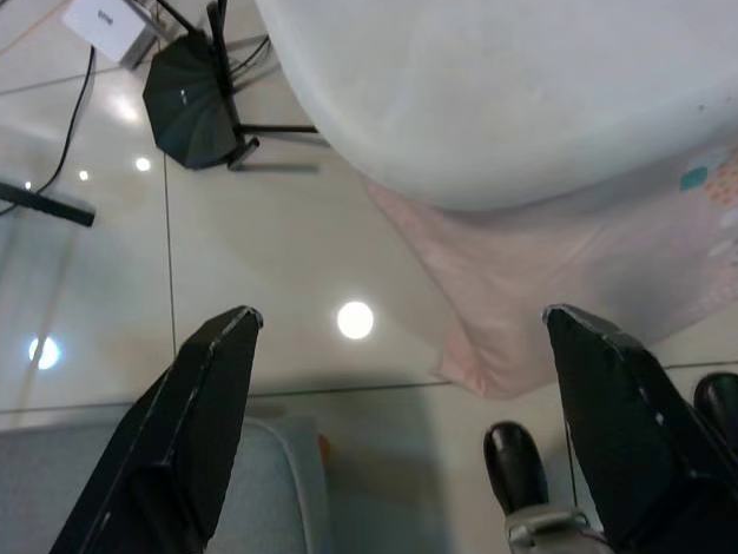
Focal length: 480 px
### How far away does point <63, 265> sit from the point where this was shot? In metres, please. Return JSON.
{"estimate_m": 0.881}

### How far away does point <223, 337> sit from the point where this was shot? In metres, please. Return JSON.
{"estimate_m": 0.092}

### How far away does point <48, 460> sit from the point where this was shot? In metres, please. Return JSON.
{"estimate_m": 0.432}

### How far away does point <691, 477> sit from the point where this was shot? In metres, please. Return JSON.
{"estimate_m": 0.065}

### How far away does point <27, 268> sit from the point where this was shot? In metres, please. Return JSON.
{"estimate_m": 0.895}

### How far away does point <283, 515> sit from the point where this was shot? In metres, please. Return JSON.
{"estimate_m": 0.394}

